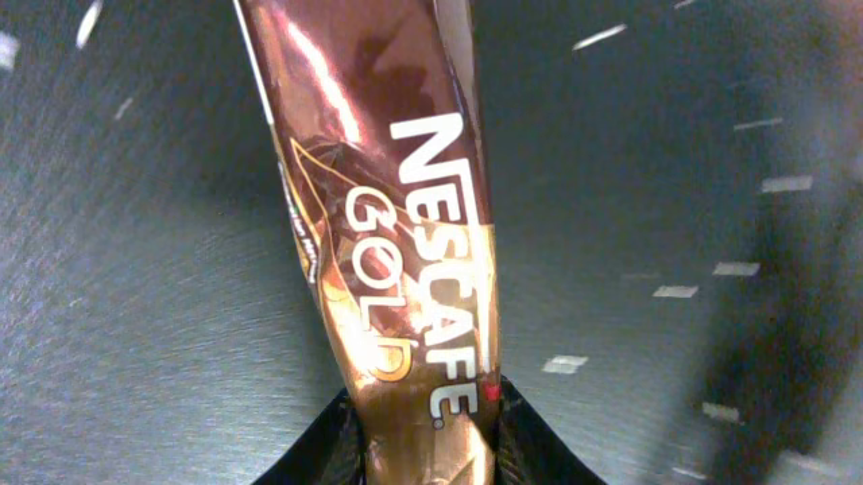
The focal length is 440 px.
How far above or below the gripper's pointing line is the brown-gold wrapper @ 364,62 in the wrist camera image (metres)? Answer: up by 0.068 m
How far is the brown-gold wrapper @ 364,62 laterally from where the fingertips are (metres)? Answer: left by 0.009 m
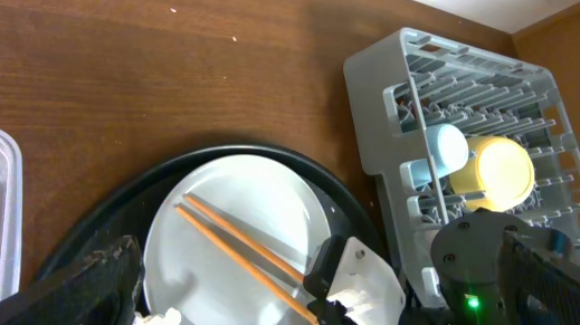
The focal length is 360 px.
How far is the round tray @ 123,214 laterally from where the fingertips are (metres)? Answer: left by 0.164 m
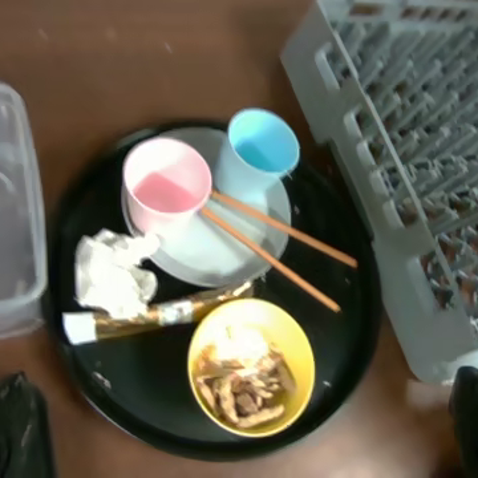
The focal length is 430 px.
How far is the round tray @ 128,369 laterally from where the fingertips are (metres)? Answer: left by 0.107 m
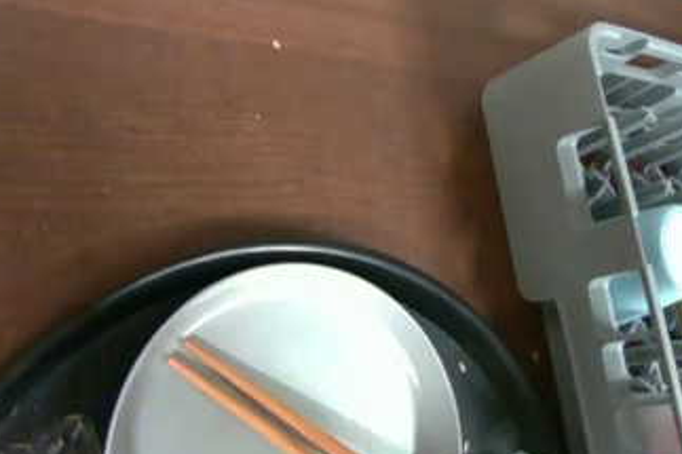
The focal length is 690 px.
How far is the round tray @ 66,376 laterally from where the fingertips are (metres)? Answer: left by 0.164 m
